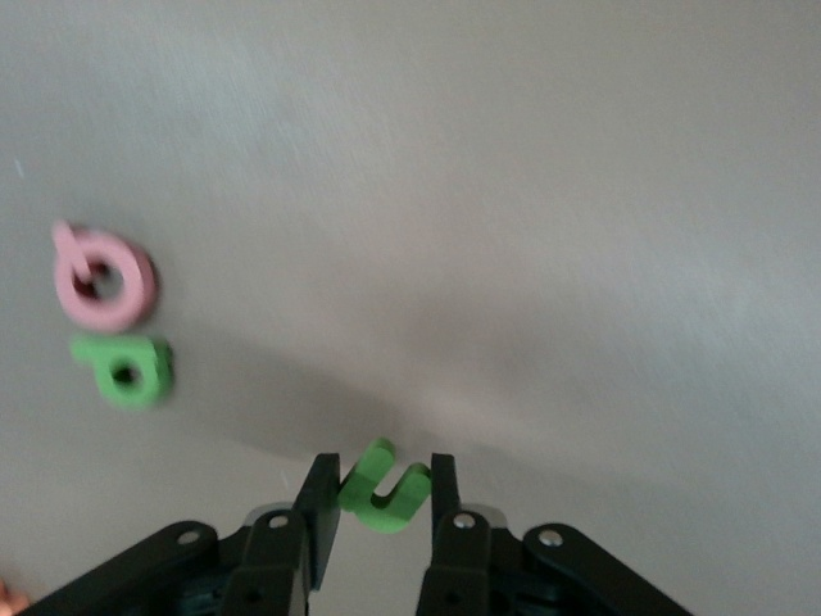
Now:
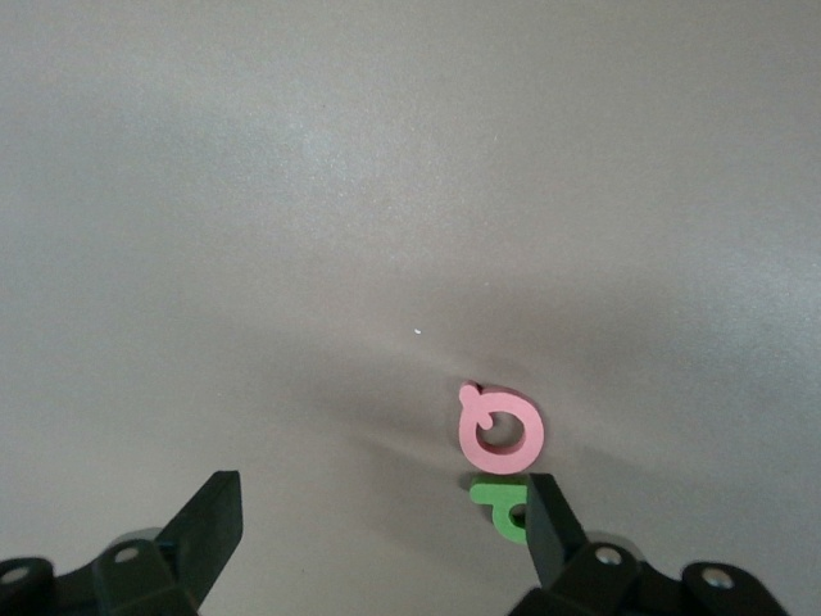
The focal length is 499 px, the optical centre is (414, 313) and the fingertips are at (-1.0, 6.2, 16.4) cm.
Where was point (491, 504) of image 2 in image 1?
[92, 362]
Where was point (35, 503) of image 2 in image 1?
out of view
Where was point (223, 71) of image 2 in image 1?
out of view
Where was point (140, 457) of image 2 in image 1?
out of view
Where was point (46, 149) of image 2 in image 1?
out of view
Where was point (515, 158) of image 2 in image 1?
out of view
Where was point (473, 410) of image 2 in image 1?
[68, 253]
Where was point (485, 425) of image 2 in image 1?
[82, 272]
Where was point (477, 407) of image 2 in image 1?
[72, 250]
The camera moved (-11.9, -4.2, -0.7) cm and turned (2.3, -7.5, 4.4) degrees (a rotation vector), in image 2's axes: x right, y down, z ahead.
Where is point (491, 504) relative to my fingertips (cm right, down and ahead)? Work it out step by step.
Match in image 1: (92, 362)
Lens distortion: small
With the camera's turn undone = (92, 362) rotated by (-2.3, 7.5, -4.4) degrees = (181, 399)
Disparity in x = 181 − 491 = -310 px
Pixels from centre = 181 − 414 = -233 px
Depth = (focal length × move right − pixels from centre × move ahead) / disparity = (499 × (-11.9) − (-233) × (-0.7)) / (-310) = (-5938.1 − 163.1) / (-310) = -6101.2 / (-310) = 19.7 cm
Right of the camera = (x − centre x) × depth / focal length = (491 − 414) × 19.7 / 499 = 3.0 cm
Down from the camera = (y − centre y) × depth / focal length = (504 − 313) × 19.7 / 499 = 7.5 cm
From the fingertips = (right, down, depth) − fingertips = (3.0, 7.5, 19.7) − (-1.0, 6.2, 16.4) = (4.0, 1.3, 3.3) cm
Is that point where the fingertips would close? no
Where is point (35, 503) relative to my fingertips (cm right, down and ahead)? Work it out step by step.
Match in image 1: out of view, so can't triangulate
Estimated depth ≈ 23.9 cm
Right of the camera ≈ -18.4 cm
Down from the camera ≈ 9.2 cm
From the fingertips = (right, down, depth) − fingertips = (-18.4, 9.2, 23.9) − (-1.0, 6.2, 16.4) = (-17.4, 3.0, 7.5) cm
Is that point where the fingertips would close? no
